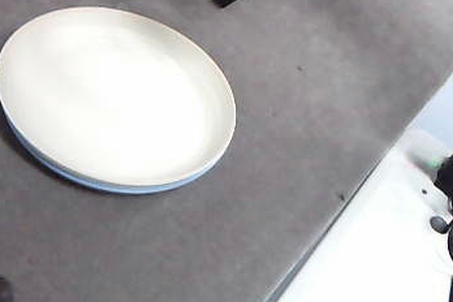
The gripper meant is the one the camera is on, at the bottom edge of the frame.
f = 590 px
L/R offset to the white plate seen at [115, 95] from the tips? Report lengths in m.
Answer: left 0.108 m
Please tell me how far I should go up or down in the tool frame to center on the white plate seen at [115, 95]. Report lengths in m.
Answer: down 0.071 m
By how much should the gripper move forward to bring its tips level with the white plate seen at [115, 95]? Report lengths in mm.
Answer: roughly 412 mm
